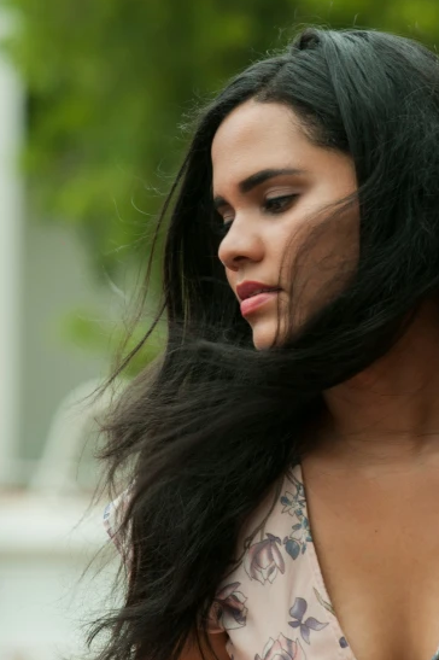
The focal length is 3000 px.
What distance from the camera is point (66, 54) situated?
1168 cm

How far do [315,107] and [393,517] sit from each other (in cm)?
51

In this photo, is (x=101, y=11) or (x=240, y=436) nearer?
(x=240, y=436)

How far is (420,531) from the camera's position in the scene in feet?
11.8

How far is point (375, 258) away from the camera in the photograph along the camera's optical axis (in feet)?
11.9

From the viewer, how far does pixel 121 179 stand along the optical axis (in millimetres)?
11729

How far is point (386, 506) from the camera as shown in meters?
3.67

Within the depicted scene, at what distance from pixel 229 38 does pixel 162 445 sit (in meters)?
6.73

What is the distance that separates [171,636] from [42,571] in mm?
8201

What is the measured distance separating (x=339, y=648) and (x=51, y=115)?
9.64 m

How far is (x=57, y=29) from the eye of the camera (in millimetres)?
11564

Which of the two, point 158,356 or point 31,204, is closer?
point 158,356

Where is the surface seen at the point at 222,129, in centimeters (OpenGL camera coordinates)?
(0, 26, -385)

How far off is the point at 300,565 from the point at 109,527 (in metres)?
0.39

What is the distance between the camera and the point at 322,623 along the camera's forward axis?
353 centimetres

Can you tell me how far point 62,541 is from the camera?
11212 millimetres

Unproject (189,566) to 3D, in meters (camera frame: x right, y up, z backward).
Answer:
(-0.04, -0.29, -3.74)

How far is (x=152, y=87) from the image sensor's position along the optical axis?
11.3m

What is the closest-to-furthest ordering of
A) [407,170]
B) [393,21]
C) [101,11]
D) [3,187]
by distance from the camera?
[407,170] → [393,21] → [101,11] → [3,187]

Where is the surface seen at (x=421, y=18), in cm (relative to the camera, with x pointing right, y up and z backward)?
(60, 92, -886)

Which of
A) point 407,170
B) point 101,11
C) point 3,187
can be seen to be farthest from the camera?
point 3,187

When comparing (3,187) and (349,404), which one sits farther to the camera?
(3,187)

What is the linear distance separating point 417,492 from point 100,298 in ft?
49.8
